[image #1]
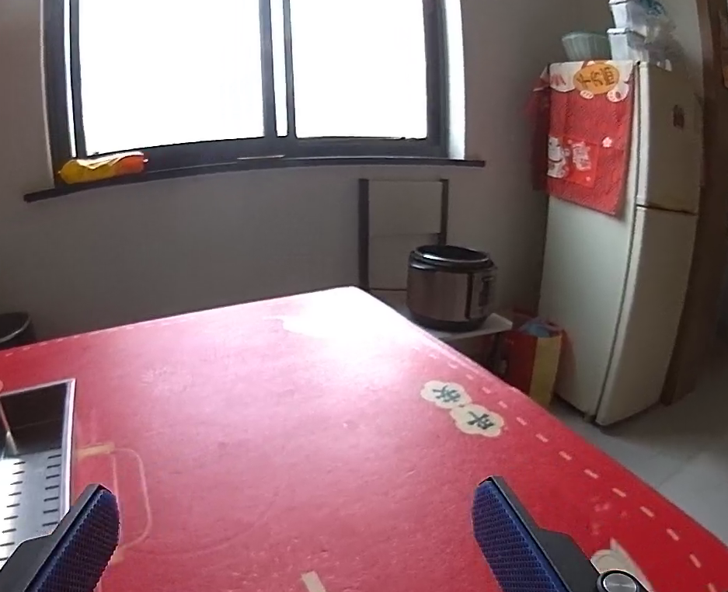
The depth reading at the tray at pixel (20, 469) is 33 cm.
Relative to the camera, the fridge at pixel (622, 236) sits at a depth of 151 cm.
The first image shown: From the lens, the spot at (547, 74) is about 168 cm away.
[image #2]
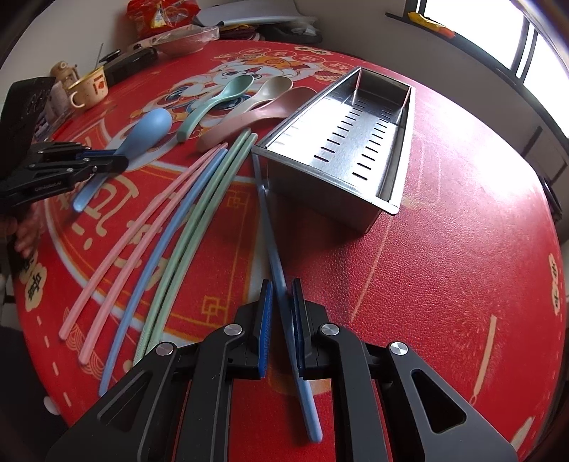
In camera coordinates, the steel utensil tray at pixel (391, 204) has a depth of 11 cm.
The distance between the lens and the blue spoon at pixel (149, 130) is 18 cm.
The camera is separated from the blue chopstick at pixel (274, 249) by 14 cm.
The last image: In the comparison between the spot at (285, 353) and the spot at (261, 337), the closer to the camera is the spot at (261, 337).
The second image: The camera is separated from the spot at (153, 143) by 19 cm.
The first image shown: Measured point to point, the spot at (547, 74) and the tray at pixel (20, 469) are 201 cm apart.
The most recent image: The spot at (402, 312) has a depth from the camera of 12 cm.
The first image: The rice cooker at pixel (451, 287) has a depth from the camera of 137 cm.
